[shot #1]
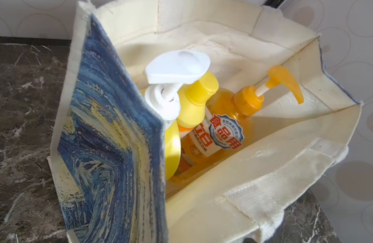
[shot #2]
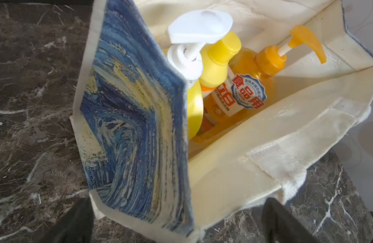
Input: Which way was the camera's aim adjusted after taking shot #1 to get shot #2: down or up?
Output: Down.
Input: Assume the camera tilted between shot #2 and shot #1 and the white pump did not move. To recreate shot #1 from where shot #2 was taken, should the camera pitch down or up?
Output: Up.
